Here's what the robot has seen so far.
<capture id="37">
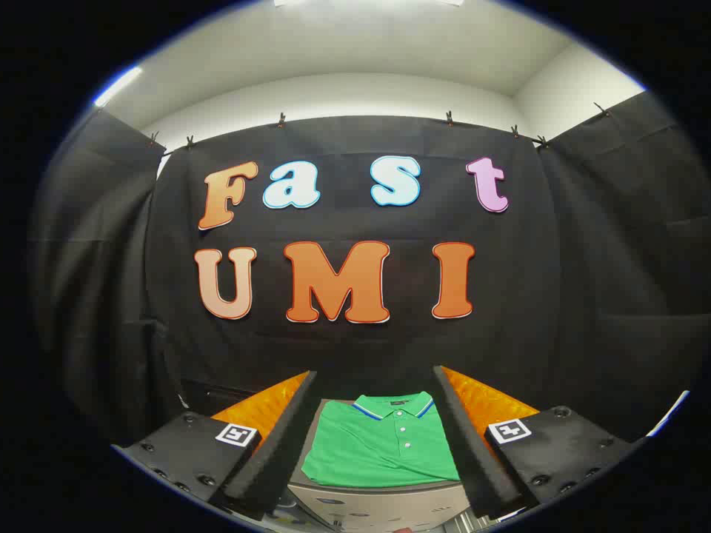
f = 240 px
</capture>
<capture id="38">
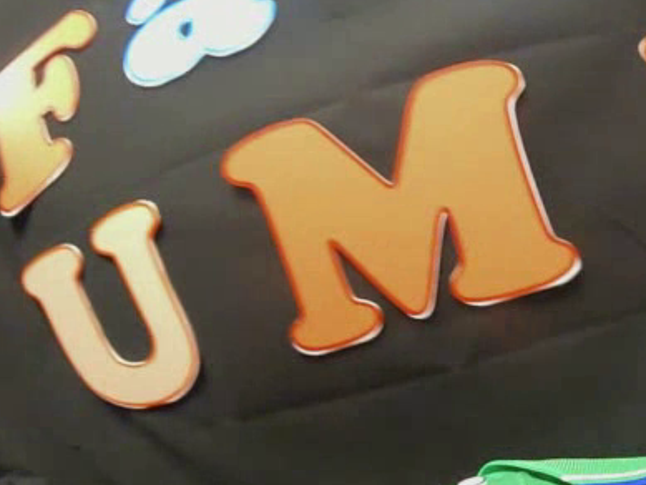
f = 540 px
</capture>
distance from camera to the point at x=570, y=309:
587 mm
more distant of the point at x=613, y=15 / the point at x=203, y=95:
The point at x=203, y=95
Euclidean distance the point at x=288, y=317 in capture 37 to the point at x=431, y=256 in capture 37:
587 mm
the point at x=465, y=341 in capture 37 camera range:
797 mm
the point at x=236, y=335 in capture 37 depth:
861 mm
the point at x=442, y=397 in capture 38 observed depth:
644 mm
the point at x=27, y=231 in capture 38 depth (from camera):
843 mm
